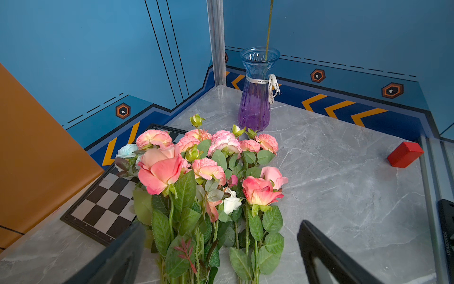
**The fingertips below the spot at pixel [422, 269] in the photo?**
no

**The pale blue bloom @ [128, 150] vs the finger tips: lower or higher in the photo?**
higher

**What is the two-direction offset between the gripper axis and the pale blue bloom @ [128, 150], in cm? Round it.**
left 22 cm and down 11 cm

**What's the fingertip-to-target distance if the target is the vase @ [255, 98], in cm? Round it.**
41 cm

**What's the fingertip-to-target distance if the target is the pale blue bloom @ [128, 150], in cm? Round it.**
36 cm

